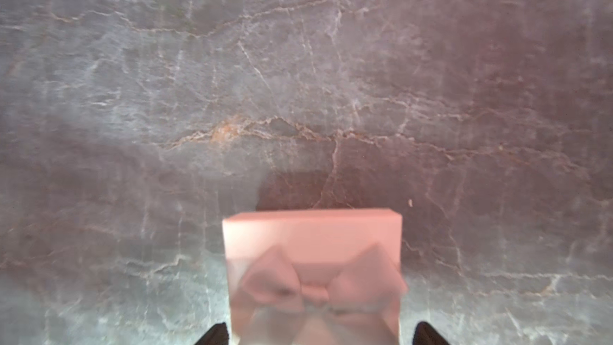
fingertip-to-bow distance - 0.020 m
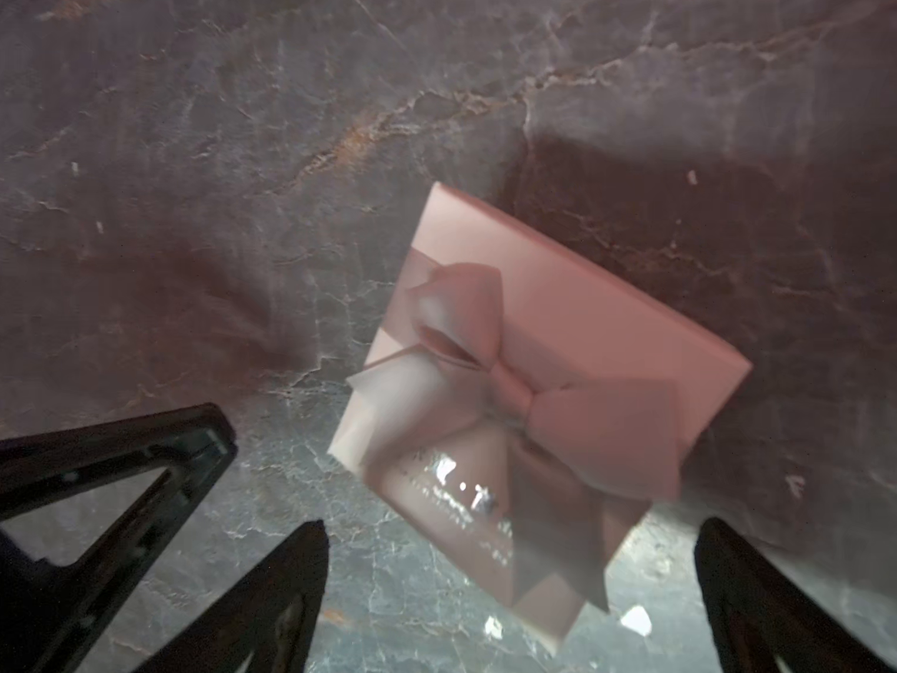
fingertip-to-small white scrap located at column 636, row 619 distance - 0.057 m
